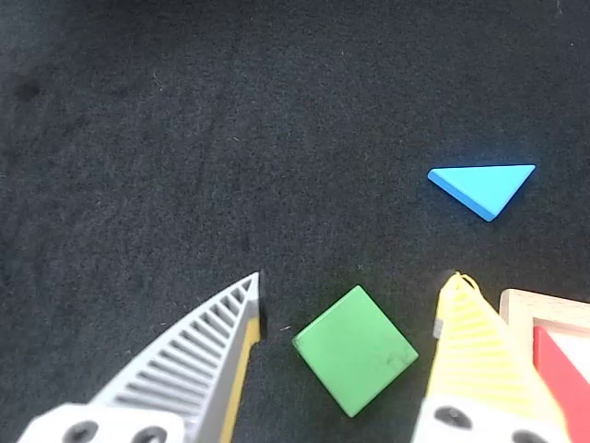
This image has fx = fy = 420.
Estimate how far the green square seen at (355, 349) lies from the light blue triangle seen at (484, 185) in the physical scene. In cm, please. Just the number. 9
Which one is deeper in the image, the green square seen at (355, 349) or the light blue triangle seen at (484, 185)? light blue triangle
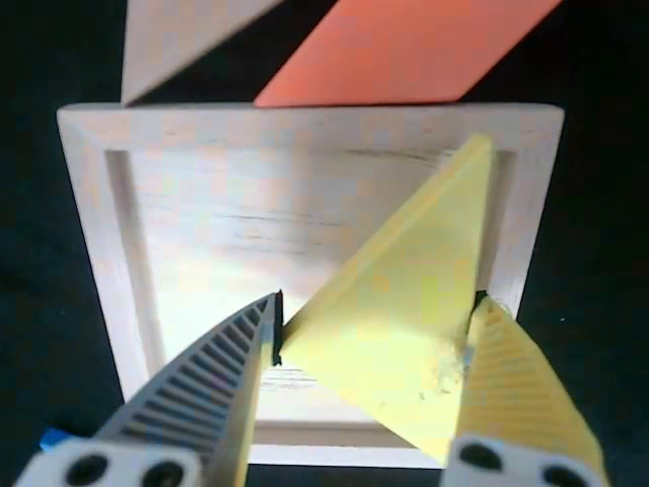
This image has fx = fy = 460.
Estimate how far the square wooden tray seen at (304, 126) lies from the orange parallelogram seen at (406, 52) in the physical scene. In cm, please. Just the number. 3
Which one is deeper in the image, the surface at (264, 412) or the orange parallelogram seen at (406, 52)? surface at (264, 412)
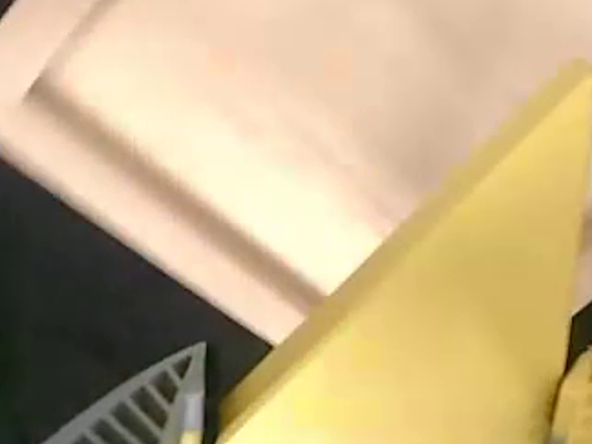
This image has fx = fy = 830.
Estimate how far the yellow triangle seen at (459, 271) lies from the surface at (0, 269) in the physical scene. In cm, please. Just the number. 10
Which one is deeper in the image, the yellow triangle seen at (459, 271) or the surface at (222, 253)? surface at (222, 253)
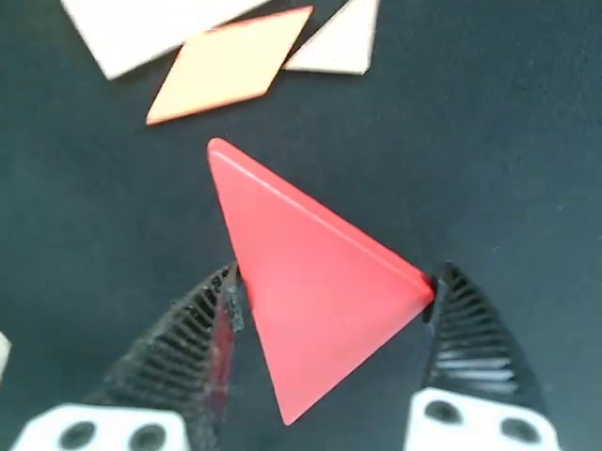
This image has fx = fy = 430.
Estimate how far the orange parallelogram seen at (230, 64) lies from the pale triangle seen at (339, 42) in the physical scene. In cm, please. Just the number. 5
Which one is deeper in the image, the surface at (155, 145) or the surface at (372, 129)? surface at (372, 129)
